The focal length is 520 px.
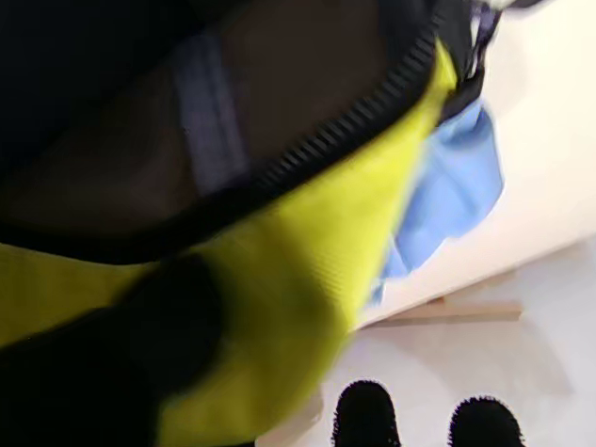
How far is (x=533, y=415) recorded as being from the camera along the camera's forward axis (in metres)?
0.556

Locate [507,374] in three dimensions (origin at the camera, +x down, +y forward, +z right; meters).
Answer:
(0.168, 0.579, 0.232)

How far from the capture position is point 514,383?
22.60 inches

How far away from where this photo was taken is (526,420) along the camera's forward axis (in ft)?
1.818

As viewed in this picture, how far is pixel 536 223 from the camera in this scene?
449 mm

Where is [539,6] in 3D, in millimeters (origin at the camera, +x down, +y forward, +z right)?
(-80, 205, 88)

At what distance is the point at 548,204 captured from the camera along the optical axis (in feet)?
1.352

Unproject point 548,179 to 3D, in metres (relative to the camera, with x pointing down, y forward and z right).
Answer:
(-0.029, 0.367, 0.169)

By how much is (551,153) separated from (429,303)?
328 millimetres

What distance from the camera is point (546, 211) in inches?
16.72

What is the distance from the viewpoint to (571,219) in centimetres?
47.1

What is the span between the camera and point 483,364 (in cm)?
58.6

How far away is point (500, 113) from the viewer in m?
0.264

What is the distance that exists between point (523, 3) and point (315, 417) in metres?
0.477
